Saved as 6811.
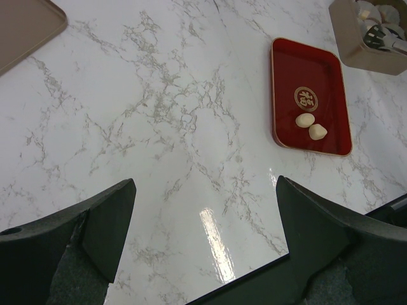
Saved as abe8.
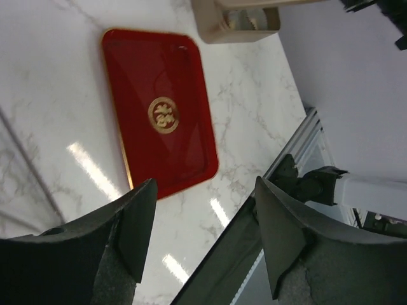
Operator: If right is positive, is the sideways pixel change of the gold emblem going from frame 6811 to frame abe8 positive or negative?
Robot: Negative
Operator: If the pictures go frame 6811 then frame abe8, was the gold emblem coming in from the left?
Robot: No
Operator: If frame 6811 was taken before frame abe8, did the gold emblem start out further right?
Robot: Yes
